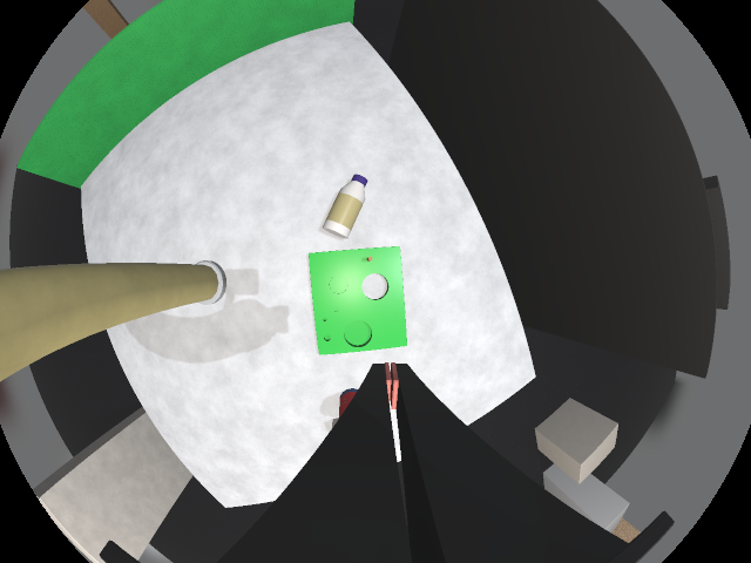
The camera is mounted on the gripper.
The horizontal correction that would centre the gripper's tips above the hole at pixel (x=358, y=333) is 2.5 inches.
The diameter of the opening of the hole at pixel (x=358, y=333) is 2.1 inches.
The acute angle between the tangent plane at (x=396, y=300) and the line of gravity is 90°.
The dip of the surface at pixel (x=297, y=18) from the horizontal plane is 90°.
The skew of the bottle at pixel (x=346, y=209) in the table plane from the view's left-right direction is 67°.
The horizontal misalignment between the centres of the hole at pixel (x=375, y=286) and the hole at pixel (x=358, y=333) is 3.7 inches.
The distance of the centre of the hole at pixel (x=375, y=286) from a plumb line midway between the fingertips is 1.7 inches.
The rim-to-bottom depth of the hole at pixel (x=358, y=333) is 0.6 inches.
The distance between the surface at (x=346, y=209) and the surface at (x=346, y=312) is 7.4 inches.
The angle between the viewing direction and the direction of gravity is 7°.
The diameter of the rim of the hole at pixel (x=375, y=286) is 2.0 inches.
